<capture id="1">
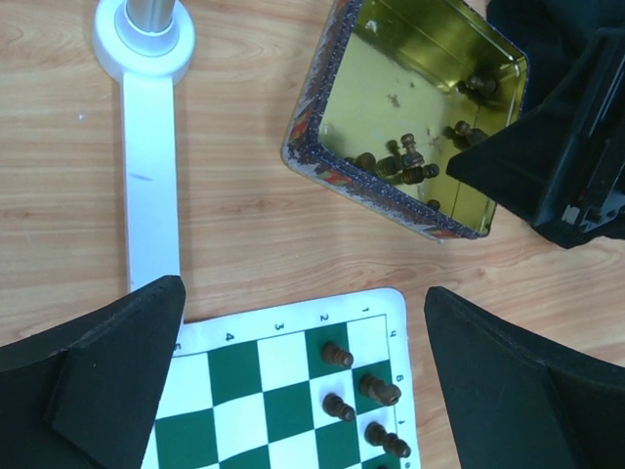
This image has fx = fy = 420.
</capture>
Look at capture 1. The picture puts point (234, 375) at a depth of 28.5 cm.
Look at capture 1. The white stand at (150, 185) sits 25.0 cm from the camera.
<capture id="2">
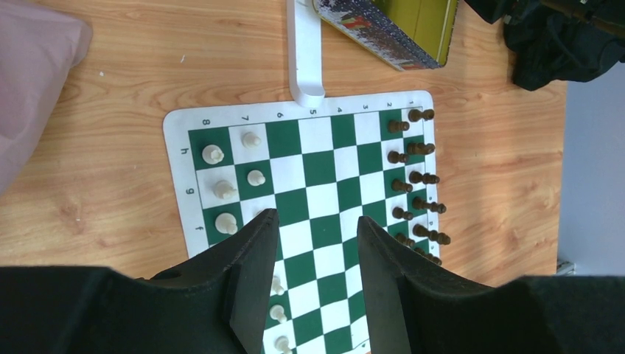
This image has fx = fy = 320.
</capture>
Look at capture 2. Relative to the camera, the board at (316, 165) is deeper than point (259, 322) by 24.8 cm.
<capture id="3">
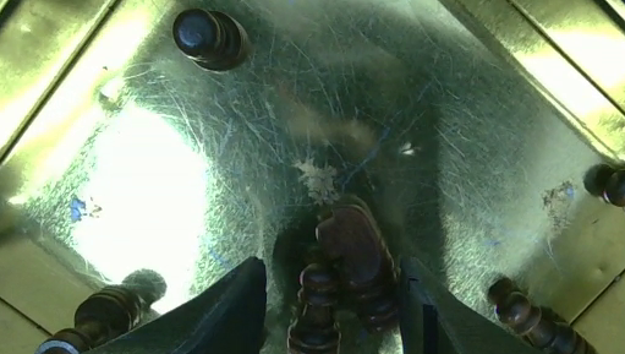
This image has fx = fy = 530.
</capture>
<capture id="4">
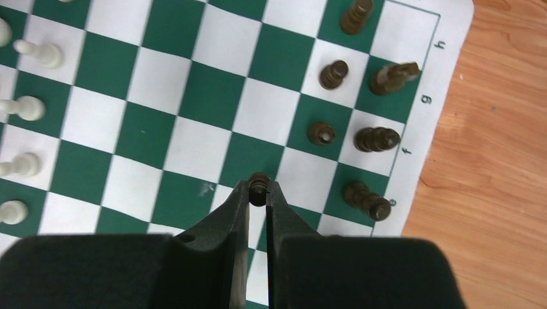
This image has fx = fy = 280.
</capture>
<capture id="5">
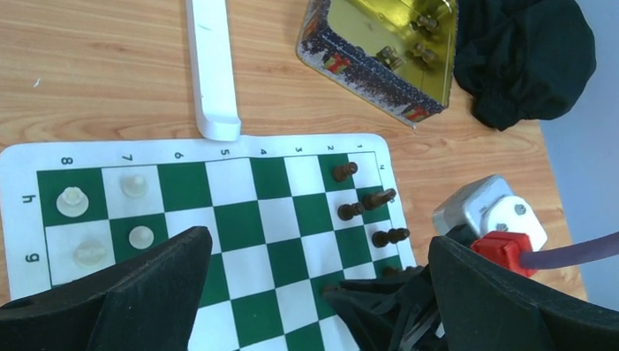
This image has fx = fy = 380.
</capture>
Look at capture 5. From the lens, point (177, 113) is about 31.1 cm away.
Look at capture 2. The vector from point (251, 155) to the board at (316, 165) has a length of 7.6 cm.
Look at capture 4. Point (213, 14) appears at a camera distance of 18.0 cm.
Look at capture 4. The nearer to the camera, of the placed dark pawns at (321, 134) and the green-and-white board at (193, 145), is the placed dark pawns.
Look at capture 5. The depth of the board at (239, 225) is 31.1 cm.
